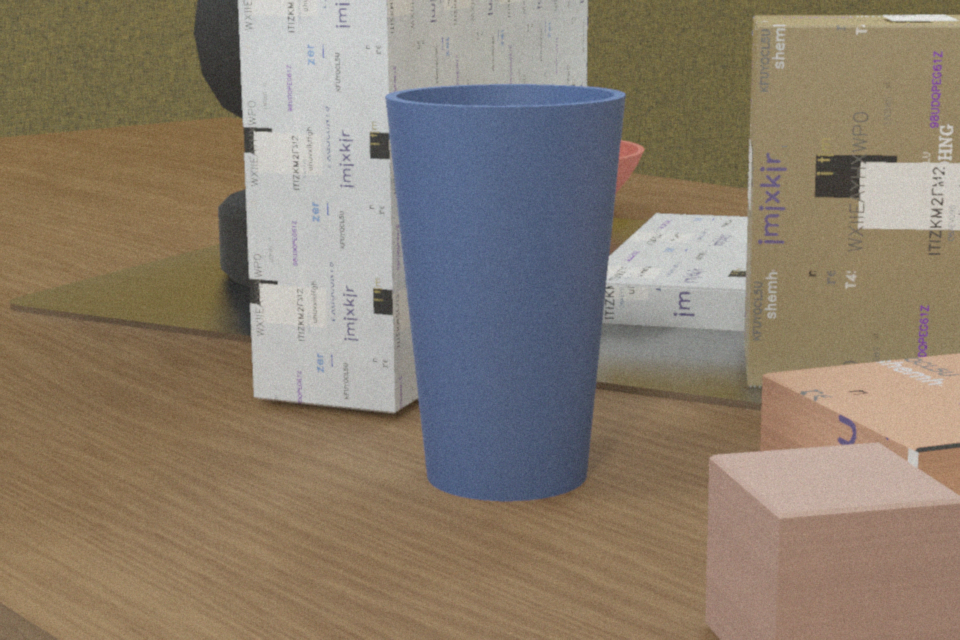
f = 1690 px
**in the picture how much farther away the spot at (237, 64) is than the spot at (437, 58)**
0.184 m.

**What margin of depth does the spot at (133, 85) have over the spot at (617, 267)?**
2.455 m.

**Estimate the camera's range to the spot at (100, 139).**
1.313 m.

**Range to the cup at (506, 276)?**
0.453 m.

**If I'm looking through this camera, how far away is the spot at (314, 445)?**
0.527 m.

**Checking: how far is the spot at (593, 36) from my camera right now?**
3.476 m.

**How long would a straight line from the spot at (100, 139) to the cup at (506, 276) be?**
0.920 m.

